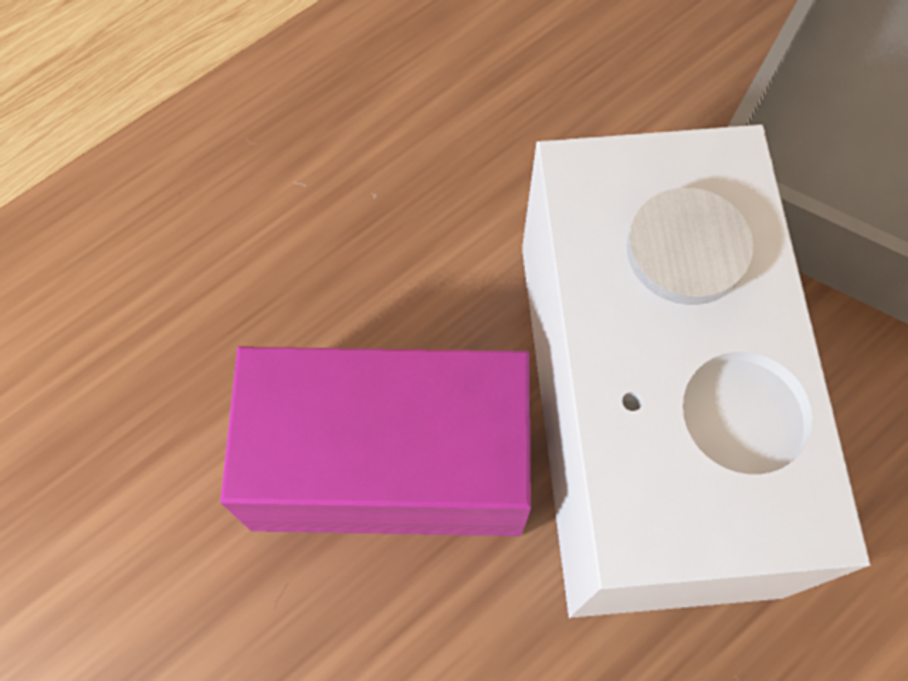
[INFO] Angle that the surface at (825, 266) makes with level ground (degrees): 90°
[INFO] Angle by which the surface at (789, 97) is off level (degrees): 0°
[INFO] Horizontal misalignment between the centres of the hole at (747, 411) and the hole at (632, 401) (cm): 3.3 centimeters
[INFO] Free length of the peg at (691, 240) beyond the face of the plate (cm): 0.6 centimeters
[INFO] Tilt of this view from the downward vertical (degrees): 22°
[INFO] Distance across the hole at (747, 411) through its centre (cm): 3.7 centimeters
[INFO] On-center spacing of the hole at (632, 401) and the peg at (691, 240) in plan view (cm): 5.2 centimeters
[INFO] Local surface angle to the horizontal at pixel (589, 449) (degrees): 1°
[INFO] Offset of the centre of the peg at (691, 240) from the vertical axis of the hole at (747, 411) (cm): 5.3 centimeters
